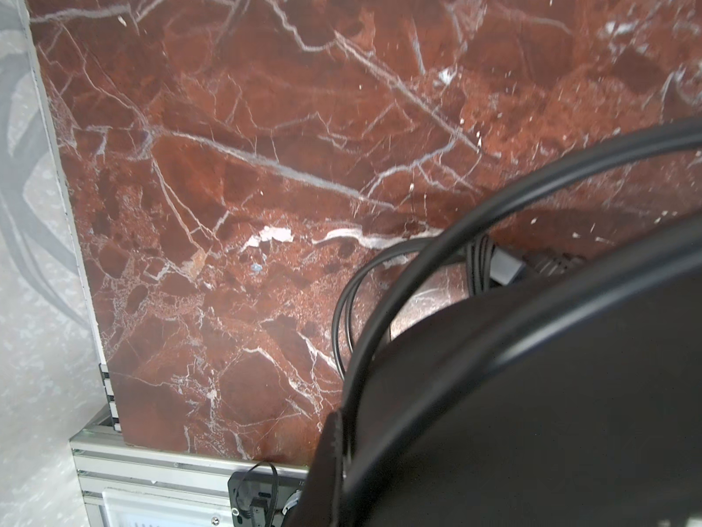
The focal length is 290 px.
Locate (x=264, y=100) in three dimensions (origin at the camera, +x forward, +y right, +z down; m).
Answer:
(0.250, -0.073, -0.129)

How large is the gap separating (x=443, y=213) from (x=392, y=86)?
4.00 inches

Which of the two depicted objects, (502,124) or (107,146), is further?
(107,146)

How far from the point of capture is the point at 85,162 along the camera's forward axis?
293 millimetres

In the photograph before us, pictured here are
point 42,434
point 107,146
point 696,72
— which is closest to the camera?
point 696,72

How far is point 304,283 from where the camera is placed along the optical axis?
0.911ft

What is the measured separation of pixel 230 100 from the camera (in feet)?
0.838

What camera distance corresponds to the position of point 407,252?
231 mm

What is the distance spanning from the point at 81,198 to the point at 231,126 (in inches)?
7.17

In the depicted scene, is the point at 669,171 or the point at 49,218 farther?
the point at 49,218

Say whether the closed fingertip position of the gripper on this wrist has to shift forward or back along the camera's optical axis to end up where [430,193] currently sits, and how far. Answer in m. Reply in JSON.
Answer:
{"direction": "forward", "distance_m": 0.148}

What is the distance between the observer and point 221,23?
0.244 meters

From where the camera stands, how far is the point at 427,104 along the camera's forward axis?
0.229m

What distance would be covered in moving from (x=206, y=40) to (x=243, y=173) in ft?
0.343

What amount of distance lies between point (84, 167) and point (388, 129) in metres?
0.300

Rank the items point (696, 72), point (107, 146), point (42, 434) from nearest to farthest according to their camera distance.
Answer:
point (696, 72)
point (107, 146)
point (42, 434)

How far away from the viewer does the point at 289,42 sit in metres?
0.238

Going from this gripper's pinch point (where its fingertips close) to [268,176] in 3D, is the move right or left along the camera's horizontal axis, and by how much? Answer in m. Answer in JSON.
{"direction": "left", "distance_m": 0.073}

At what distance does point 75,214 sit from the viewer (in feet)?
1.009

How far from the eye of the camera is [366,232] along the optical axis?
0.845 ft

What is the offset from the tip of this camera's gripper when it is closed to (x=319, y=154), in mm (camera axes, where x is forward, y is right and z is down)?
(157, -26, -137)

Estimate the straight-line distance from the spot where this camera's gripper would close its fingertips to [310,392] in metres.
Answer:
0.222

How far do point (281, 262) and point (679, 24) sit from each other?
0.329m

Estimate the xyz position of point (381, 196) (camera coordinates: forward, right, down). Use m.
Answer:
(0.249, 0.026, -0.053)

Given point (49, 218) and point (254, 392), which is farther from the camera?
point (49, 218)

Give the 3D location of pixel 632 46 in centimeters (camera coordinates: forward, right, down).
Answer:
(19.9, 19.3, -13.9)

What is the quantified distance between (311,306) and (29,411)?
355 mm
